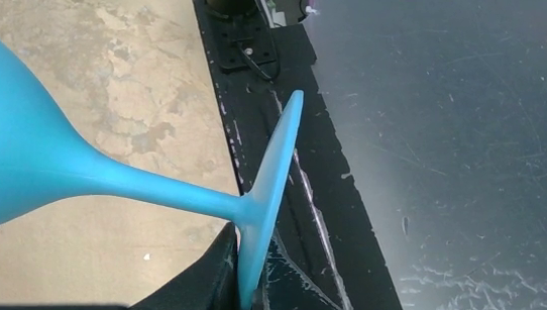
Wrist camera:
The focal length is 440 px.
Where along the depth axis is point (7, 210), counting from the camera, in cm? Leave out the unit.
11.7
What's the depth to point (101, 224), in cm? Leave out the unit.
41.2
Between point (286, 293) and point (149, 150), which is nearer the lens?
point (286, 293)
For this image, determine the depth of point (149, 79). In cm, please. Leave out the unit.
49.7
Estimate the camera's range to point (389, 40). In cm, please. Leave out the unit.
53.2
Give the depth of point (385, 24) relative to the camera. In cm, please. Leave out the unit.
54.4
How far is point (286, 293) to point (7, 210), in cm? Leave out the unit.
8.2
